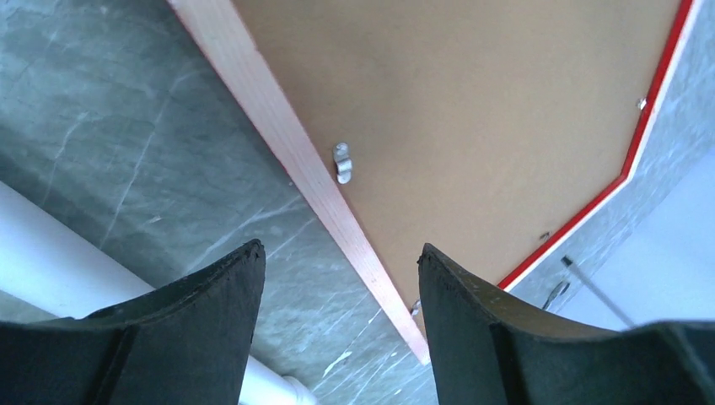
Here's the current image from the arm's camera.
What is the current distance between the fingertips and the small metal clip at (341,152)?
About 0.050 m.

